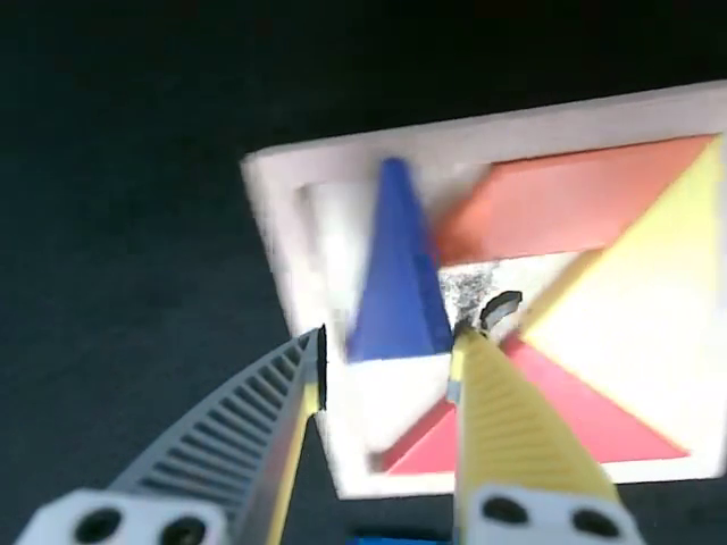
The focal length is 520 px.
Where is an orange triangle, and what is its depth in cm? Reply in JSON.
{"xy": [557, 204], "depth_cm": 12.8}
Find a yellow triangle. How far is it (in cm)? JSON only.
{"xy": [636, 308], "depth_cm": 13.9}
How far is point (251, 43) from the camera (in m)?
0.120
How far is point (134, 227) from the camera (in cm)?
14.4
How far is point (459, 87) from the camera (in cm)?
12.3
